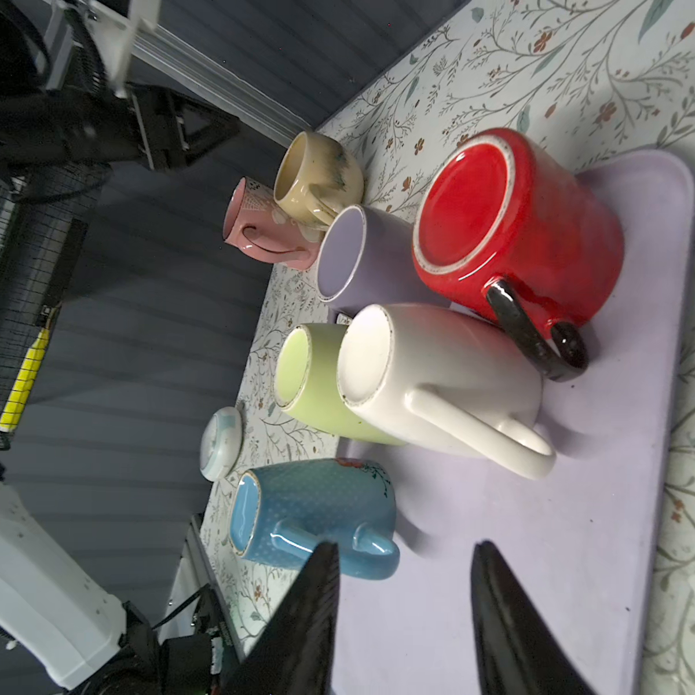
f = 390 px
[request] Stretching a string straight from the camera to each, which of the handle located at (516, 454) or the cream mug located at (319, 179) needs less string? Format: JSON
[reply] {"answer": "the handle"}
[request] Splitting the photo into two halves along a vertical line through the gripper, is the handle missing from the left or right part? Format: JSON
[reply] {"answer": "left"}
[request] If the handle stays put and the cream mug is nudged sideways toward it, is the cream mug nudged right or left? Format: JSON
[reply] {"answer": "right"}
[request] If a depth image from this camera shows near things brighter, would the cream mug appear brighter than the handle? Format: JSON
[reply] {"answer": "no"}
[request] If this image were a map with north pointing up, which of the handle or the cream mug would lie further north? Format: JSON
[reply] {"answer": "the cream mug"}
